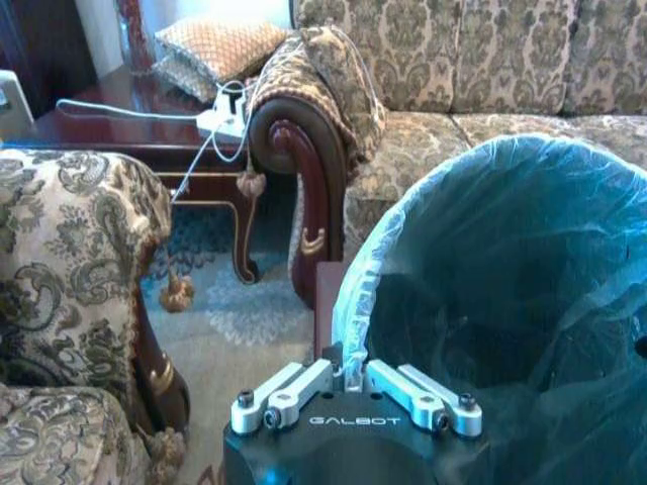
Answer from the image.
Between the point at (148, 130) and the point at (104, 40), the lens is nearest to the point at (148, 130).
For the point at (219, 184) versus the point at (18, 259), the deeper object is the point at (219, 184).
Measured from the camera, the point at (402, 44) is 1.46 m away.
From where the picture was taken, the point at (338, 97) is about 1.16 m away.
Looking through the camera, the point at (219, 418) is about 1.06 m away.
